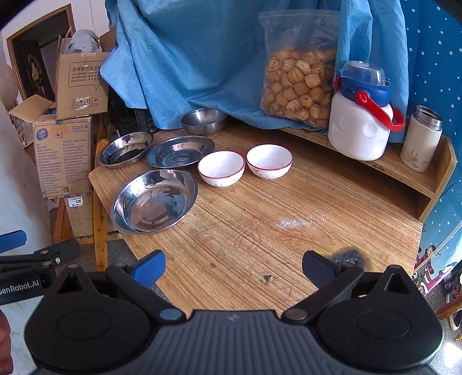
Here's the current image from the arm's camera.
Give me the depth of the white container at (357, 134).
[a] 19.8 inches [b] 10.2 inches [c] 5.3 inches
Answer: b
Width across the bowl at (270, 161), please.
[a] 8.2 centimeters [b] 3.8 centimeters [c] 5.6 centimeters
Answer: a
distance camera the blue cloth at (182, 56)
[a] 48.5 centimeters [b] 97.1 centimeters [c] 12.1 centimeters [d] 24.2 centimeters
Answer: a
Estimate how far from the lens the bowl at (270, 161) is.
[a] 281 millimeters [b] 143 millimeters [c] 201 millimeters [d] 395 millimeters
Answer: d
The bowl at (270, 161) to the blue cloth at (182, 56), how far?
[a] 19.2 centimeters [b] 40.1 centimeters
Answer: b
